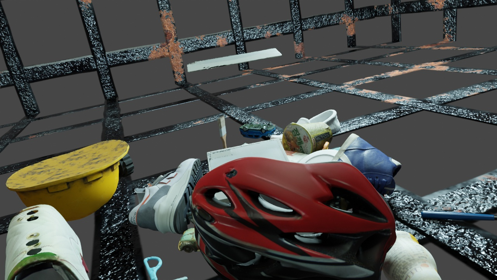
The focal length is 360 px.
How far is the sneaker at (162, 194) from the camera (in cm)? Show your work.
Edge pixels: (187, 159), (165, 233)
Physical size across the line of sight ≈ 16.3 cm
Size in pixels = √((187 - 165)² + (233 - 159)²) = 77 px
Depth = focal length × physical size / size in pixels = 360 × 16.3 / 77 = 76.2 cm
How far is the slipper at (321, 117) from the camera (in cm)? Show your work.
Edge pixels: (270, 136), (340, 129)
Physical size across the line of sight ≈ 20.6 cm
Size in pixels = √((340 - 270)² + (136 - 129)²) = 70 px
Depth = focal length × physical size / size in pixels = 360 × 20.6 / 70 = 105.9 cm
